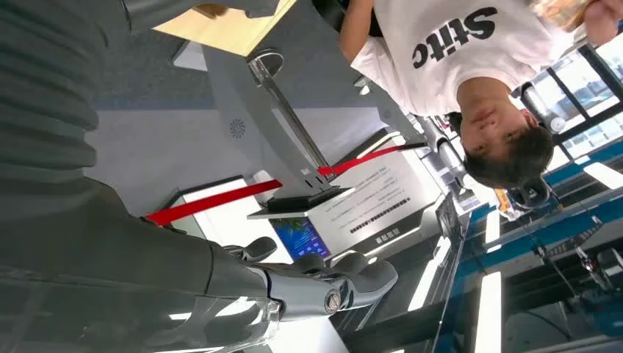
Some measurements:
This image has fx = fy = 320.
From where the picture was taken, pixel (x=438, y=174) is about 276.8 in away.
